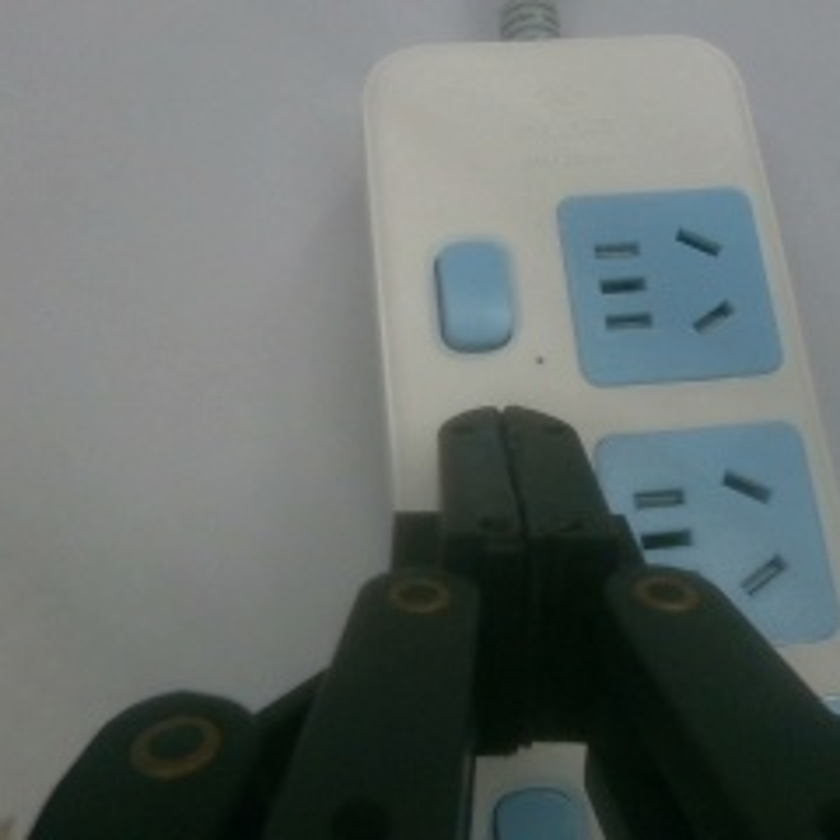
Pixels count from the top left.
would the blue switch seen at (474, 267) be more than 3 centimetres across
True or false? False.
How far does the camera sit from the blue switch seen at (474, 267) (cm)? About 12.6 centimetres.
